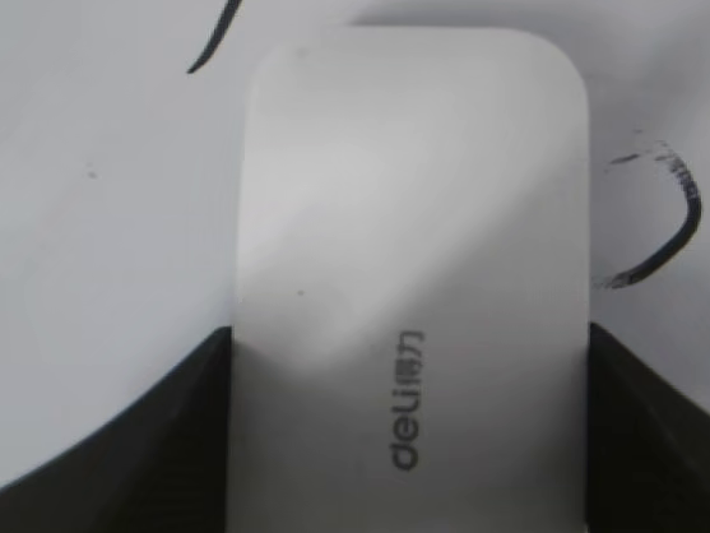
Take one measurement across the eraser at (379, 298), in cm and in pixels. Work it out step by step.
True size ≈ 5.8 cm
Edges: (238, 296), (588, 303)
Size in the image = √((588 − 238)² + (303 − 296)²) = 350 px
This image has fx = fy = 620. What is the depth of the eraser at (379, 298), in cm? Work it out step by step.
Distance from the camera = focal length × true size ÷ size in the image = 620 × 5.8 ÷ 350 = 10.3 cm
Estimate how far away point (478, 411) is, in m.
0.100
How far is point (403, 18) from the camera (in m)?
0.154
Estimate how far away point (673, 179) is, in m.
0.152
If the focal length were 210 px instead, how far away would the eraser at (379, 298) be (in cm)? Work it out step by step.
Distance from the camera = focal length × true size ÷ size in the image = 210 × 5.8 ÷ 350 = 3.5 cm
